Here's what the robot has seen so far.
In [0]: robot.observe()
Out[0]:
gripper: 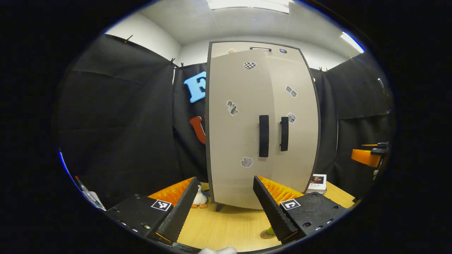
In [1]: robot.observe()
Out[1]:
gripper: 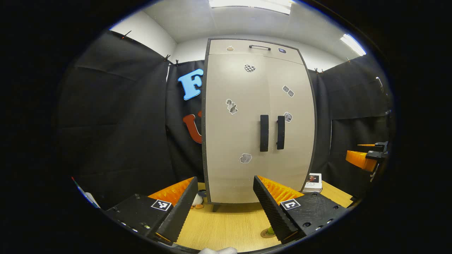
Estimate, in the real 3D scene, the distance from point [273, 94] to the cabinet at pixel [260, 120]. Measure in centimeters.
13.6cm.
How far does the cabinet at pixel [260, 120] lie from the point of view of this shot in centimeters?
39.8cm.
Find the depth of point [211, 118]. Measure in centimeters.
39.5cm.
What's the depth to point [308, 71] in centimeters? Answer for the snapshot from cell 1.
37.8cm.
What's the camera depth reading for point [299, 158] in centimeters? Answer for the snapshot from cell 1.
40.8cm.
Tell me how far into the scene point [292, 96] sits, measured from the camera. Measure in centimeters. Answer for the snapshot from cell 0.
38.2cm.
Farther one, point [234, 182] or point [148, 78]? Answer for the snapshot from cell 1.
Point [148, 78].
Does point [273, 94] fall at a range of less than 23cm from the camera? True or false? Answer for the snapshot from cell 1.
False.
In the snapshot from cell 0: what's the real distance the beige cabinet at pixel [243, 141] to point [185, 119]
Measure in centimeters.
78.8cm.
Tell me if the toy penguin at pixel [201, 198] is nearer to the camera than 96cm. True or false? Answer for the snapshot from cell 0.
True.
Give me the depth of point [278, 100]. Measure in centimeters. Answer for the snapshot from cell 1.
39.8cm.
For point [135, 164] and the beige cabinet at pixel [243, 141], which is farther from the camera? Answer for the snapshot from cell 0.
Point [135, 164].
